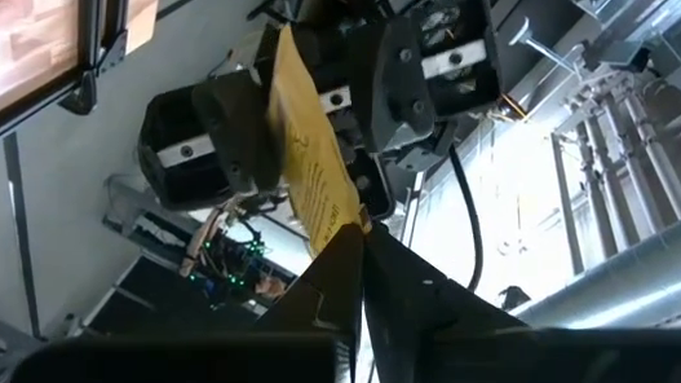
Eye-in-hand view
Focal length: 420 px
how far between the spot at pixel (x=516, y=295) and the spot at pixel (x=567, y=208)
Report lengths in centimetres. 76.4
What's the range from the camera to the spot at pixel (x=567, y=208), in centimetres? 317.1
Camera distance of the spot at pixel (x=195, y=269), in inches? 144.7
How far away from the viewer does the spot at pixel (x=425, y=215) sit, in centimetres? 471.6
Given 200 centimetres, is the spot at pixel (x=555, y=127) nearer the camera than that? No.
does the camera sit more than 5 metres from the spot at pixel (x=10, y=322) No.
